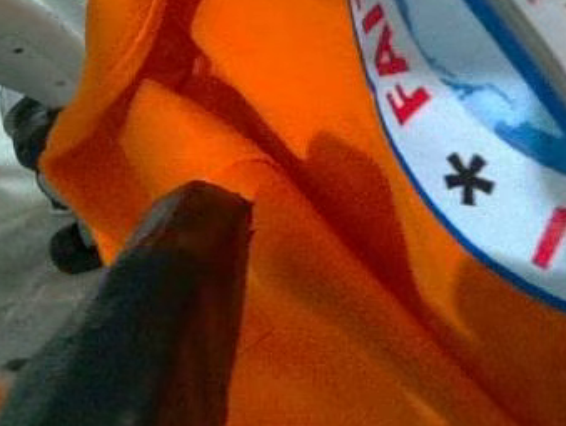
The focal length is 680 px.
Say the depth of the surface at (545, 239). Use inches. A rough figure will do. Tell me briefly. Answer: The surface at (545, 239) sits about 2 inches away.
Estimate the camera's range to the surface at (289, 258). Use inches. A rough figure will do. Tell me briefly. Answer: Around 4 inches.
dist the surface at (451, 204) to the surface at (289, 258) in inches? A rough figure will do. Tell me briefly. Answer: It comes to 2 inches.
In this image, is the surface at (311, 187) over 3 inches away from the camera? Yes or no? Answer: Yes
So how far away from us is the surface at (461, 54) in this picture in inches? A rough figure will do. Tell me briefly. Answer: Maybe 2 inches.
Is the surface at (485, 289) nearer than 6 inches to the camera or not? Yes or no? Answer: Yes
